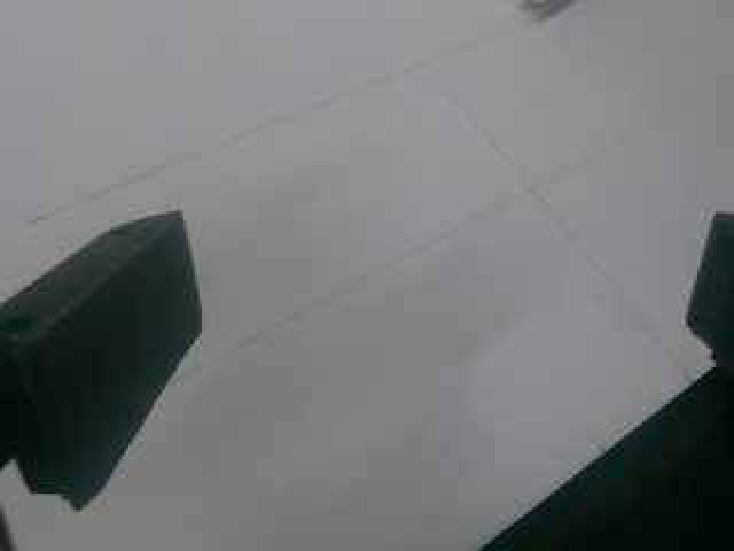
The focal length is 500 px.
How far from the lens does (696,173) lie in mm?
234

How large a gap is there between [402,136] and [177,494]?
0.176 meters

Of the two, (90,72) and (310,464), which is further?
(90,72)

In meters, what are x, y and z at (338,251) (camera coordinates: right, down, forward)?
(-0.012, -0.010, 0.213)

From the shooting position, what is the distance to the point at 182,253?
0.084 metres

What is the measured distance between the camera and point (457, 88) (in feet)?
0.836

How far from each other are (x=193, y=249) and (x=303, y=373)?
7.1cm

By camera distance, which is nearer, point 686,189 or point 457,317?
point 457,317

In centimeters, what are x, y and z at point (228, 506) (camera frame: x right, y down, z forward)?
(-4.6, 7.7, 17.0)

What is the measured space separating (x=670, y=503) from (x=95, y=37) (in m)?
0.335

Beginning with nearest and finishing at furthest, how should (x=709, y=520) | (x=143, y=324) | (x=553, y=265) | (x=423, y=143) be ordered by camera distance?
(x=143, y=324), (x=709, y=520), (x=553, y=265), (x=423, y=143)

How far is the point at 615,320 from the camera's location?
20.1cm

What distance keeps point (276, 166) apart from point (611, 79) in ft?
0.611

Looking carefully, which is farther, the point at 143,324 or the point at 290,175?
the point at 290,175

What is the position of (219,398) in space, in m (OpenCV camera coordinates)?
(-0.053, 0.045, 0.186)

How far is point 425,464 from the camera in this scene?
176 mm

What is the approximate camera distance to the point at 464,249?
0.703 ft

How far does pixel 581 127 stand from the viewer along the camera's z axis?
0.245 metres

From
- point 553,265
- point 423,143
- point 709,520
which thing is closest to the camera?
point 709,520

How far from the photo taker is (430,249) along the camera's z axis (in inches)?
8.43

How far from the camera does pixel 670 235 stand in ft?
0.718

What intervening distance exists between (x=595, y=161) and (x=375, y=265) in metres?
0.123

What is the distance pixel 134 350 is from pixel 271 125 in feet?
0.622
